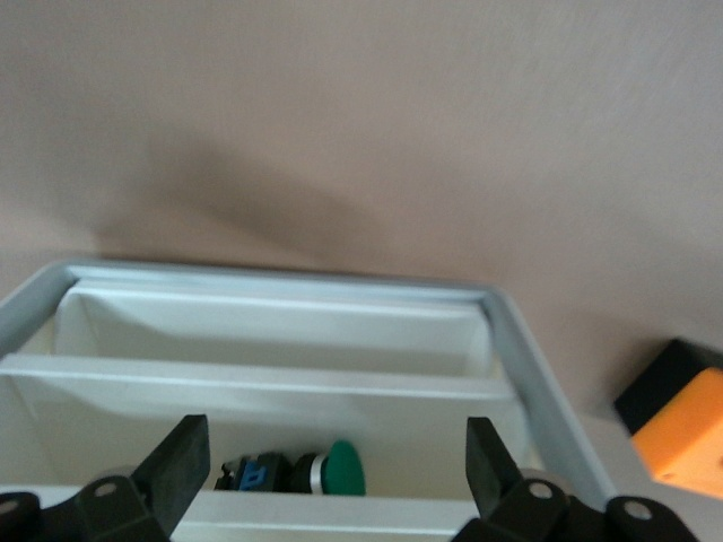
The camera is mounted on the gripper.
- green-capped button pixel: column 339, row 470
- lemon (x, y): no lemon in this image
